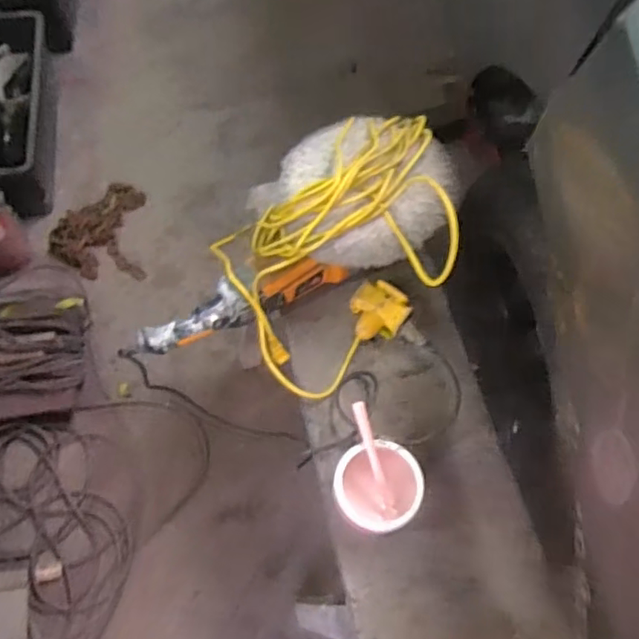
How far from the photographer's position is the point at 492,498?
2.475 feet

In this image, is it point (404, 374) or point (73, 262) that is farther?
point (73, 262)

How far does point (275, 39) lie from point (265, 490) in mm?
1309

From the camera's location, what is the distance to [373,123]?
839 millimetres

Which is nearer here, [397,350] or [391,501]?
[391,501]

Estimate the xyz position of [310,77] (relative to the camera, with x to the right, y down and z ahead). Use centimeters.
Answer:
(-2.6, -74.9, 183.5)

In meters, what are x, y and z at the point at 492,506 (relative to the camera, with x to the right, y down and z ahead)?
(0.220, 0.237, 0.751)

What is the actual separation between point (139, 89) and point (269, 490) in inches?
49.14

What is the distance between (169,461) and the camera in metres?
1.364

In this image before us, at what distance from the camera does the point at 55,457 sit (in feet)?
4.424

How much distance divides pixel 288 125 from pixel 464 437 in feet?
4.300

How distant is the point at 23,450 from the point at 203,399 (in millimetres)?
416

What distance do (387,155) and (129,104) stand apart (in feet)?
4.237

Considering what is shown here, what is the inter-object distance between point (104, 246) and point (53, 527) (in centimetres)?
72.0

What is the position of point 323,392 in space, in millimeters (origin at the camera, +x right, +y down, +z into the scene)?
(6, 101, 819)

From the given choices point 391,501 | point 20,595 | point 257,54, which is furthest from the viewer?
point 257,54

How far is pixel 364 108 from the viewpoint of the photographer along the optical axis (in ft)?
6.068

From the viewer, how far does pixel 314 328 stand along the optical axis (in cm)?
85.8

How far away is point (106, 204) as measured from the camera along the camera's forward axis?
1.645 m

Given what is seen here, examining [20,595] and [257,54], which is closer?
[20,595]

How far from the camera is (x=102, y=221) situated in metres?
1.625

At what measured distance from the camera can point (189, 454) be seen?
1379mm

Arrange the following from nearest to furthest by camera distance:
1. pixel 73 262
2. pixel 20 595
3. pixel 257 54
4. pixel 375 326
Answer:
pixel 375 326 < pixel 20 595 < pixel 73 262 < pixel 257 54
